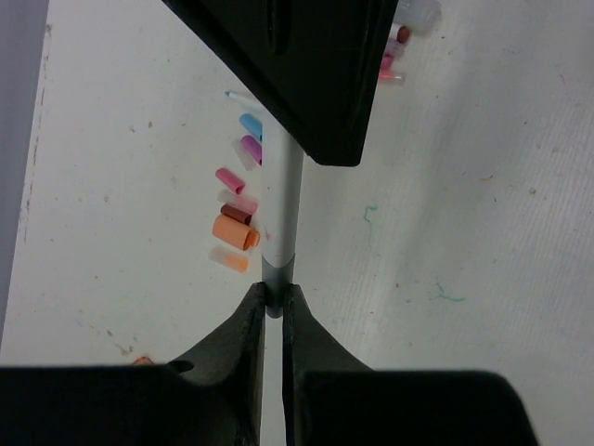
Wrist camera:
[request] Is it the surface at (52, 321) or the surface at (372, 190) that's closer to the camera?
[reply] the surface at (372, 190)
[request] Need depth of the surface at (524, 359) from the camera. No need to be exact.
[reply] approx. 27 centimetres
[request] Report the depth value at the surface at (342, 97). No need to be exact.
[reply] approx. 9 centimetres
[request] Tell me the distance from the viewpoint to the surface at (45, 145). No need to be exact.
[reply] approx. 47 centimetres
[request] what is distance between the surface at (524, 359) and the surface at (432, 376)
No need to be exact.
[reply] approx. 30 centimetres
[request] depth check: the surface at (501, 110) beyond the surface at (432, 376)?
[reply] yes
